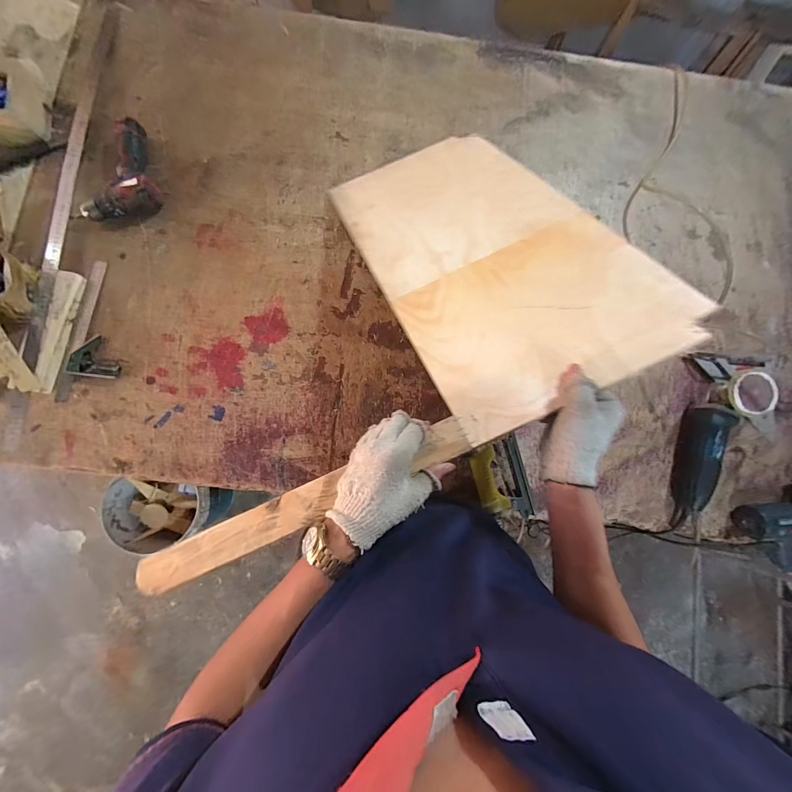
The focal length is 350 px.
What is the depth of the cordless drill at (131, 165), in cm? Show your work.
Edge pixels: (127, 116), (127, 220)
Real size ≈ 20.3 cm
Size in pixels = 220 − 116 = 104 px
Depth = focal length × real size / size in pixels = 350 × 20.3 / 104 = 68.3 cm
